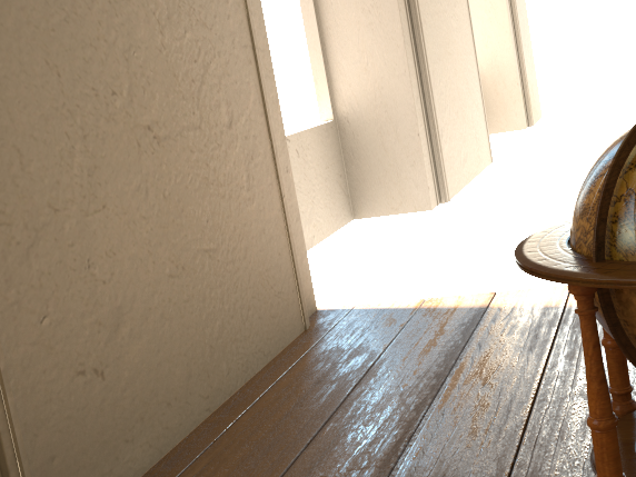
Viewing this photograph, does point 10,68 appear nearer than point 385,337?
Yes

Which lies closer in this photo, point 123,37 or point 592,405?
point 592,405

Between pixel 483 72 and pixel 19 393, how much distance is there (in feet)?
49.8

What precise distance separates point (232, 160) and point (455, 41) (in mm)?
7245

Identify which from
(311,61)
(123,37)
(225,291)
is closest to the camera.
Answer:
(123,37)

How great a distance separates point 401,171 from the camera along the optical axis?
10.7 m

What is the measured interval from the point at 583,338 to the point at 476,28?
1560cm

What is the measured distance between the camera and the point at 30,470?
3.88 m

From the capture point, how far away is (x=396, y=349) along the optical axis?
5.86m

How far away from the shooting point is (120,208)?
15.4 ft

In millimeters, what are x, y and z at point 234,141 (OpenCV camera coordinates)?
(-507, -585, 5946)

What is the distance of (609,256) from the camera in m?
2.97

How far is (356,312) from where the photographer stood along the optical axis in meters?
6.89

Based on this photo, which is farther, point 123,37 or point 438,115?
point 438,115

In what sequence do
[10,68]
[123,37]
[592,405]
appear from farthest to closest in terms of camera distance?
[123,37]
[10,68]
[592,405]

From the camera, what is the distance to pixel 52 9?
4331mm

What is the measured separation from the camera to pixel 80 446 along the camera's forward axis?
13.8 feet

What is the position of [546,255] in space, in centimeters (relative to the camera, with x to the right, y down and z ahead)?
(74, 5, 317)

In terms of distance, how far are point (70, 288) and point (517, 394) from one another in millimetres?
2160

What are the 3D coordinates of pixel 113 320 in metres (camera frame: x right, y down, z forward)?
(-0.93, 0.37, 4.53)

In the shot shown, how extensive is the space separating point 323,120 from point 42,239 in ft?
22.8

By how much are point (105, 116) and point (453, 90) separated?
7.94 m

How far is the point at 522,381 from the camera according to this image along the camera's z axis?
493 centimetres
